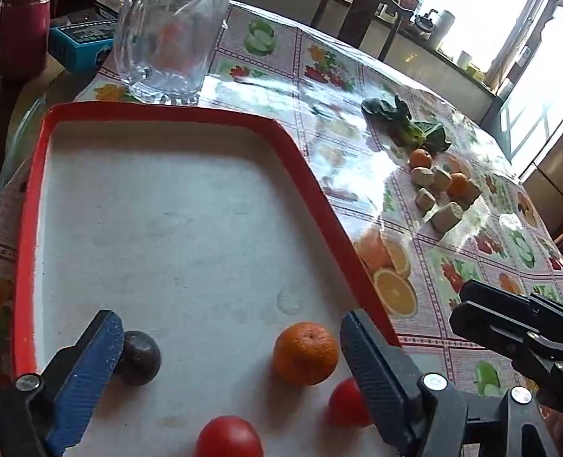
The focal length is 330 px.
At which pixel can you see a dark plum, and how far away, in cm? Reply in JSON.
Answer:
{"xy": [138, 357], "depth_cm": 13.5}

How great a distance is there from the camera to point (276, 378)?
178mm

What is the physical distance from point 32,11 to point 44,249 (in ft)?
1.007

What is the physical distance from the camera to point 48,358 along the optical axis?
5.01 inches

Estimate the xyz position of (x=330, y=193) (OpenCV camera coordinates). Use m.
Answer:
(0.047, -0.033, 0.317)

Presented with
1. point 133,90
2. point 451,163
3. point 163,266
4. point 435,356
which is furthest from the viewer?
point 451,163

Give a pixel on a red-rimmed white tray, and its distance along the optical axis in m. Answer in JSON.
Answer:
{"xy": [161, 125], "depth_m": 0.259}

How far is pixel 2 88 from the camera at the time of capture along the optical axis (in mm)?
270

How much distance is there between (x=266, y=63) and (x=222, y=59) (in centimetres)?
6.5

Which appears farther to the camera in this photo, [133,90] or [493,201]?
[493,201]

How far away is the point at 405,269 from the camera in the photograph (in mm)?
292

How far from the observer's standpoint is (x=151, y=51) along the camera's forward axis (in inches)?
10.20

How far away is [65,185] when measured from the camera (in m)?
0.195

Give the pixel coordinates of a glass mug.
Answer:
(175, 33)

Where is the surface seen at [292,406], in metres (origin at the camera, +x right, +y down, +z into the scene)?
(0.009, 0.101, 0.170)

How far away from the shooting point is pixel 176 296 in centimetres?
18.4

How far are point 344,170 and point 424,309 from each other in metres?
0.169

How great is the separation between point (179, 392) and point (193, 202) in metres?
0.135

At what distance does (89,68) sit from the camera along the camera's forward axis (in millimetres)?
293

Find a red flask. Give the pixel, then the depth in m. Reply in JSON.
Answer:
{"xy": [24, 27], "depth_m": 0.244}

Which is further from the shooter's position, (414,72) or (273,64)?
(414,72)
